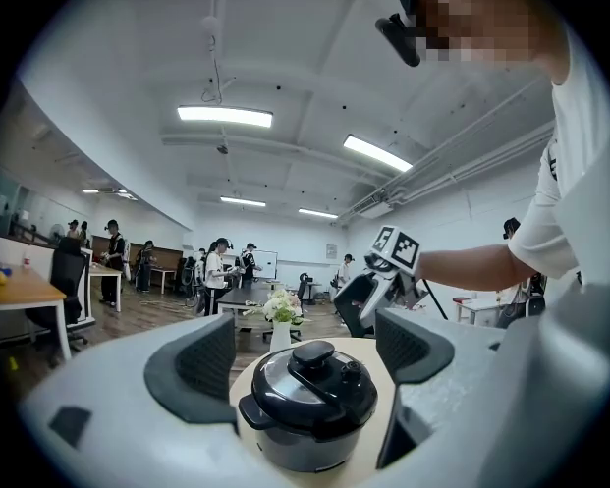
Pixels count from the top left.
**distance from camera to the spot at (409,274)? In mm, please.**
Approximately 226 millimetres

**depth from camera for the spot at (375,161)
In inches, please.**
Approximately 116.0 inches

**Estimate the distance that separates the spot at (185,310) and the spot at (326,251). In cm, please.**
Approximately 490.9 centimetres

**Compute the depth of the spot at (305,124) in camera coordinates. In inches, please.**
Approximately 86.5 inches

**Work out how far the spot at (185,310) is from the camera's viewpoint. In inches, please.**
Approximately 108.2 inches

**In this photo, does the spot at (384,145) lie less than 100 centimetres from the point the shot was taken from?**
No

